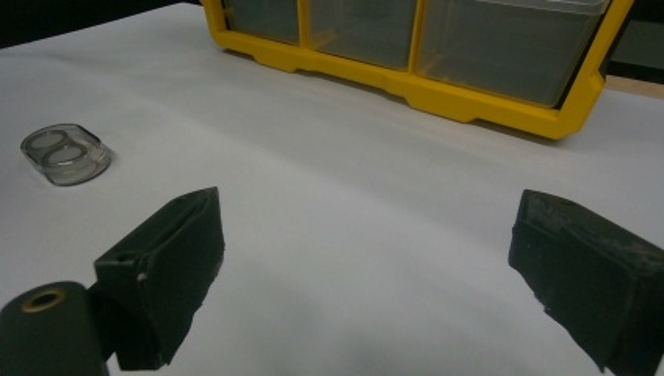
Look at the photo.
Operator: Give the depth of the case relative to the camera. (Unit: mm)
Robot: 233 mm
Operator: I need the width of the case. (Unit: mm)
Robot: 42 mm
